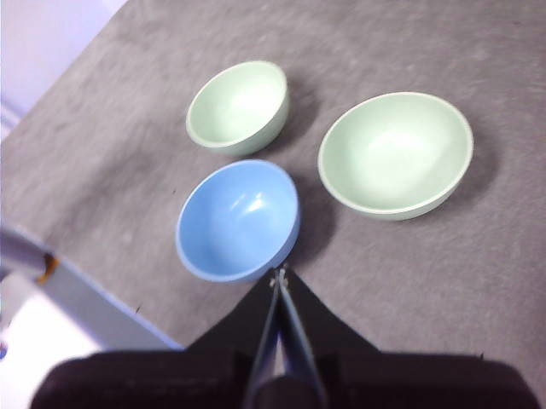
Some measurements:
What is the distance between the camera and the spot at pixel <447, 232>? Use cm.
About 35.6 centimetres
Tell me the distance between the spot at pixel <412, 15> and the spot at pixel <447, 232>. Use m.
About 0.314 metres
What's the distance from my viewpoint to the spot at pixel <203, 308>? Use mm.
About 414 millimetres
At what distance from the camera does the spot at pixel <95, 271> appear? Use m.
About 0.495 metres
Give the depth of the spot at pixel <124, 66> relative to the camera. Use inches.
About 28.9 inches
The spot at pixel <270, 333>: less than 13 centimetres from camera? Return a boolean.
True
